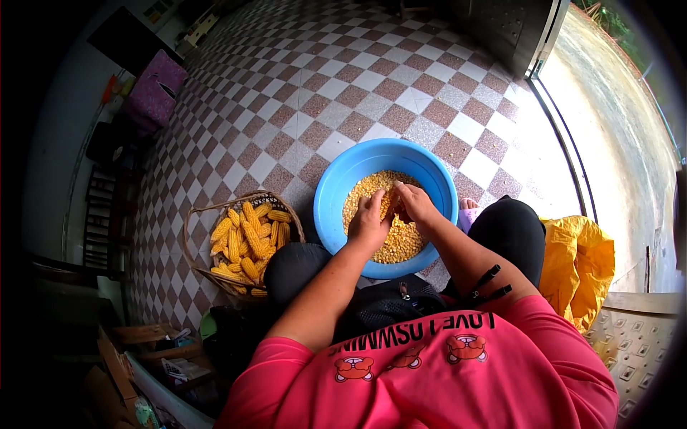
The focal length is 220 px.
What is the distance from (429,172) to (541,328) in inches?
23.49

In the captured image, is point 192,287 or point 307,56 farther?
point 307,56

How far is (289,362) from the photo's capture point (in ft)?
0.732

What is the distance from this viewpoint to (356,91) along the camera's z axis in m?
0.970

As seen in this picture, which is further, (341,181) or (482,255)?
(341,181)

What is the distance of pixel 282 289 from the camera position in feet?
1.249

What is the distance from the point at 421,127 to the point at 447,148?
0.146m

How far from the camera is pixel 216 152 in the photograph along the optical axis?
1123mm

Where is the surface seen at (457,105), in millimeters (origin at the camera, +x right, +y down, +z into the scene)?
(468, -526, 832)

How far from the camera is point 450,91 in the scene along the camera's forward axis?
2.794 ft

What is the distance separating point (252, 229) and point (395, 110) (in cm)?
80.1

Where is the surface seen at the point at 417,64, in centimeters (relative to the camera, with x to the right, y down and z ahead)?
(32.3, -81.9, 91.2)

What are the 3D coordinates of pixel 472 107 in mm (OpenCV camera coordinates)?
(541, -521, 817)

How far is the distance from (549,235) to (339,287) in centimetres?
59.9

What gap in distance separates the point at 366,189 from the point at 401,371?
2.308 ft

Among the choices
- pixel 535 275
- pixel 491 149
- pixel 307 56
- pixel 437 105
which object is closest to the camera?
pixel 535 275

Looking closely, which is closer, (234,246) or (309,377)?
(309,377)

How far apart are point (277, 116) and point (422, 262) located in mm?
1032

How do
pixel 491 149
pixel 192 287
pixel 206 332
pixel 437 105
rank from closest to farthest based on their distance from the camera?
pixel 206 332
pixel 491 149
pixel 437 105
pixel 192 287

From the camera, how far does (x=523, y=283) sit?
0.805 feet

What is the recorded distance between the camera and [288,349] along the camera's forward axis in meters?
0.249

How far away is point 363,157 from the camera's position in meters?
0.723

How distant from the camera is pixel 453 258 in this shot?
1.110 ft
